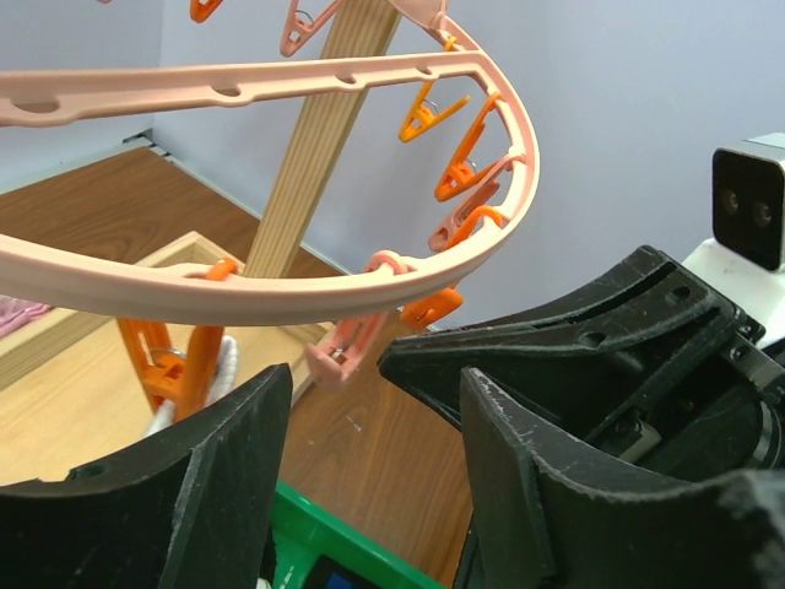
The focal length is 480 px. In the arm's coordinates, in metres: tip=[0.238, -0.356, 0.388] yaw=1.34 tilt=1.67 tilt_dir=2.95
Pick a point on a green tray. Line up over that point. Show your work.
Green tray: at (307, 533)
Where the gripper would land: below the image
Gap right in the image ~ 0.059 m
Gap up in the image ~ 0.090 m
Image right, in the arm's axes = (cos(yaw), sin(yaw)) = (cos(1.34), sin(1.34)) = (0.229, 0.973)
Image up, in the arm's axes = (-sin(yaw), cos(yaw)) = (-0.973, 0.229)
Move = gap right * image right + gap up * image up = 0.059 * (0.229, 0.973) + 0.090 * (-0.973, 0.229) = (-0.074, 0.078) m
Target = tip + move = (0.238, -0.356) + (-0.074, 0.078) = (0.164, -0.278) m
Distance to move = sqrt((-0.074)**2 + 0.078**2) = 0.108 m
Lined up before moving (within 0.02 m)? 0.108 >= 0.02, so no
